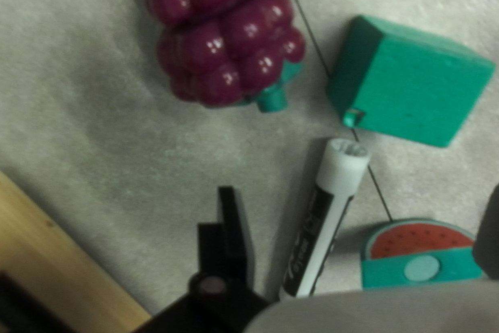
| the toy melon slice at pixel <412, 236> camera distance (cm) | 20.0 |
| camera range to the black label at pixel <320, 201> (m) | 0.193 |
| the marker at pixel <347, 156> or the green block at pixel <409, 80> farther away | marker |
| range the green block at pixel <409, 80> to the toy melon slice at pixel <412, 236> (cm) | 8.5 |
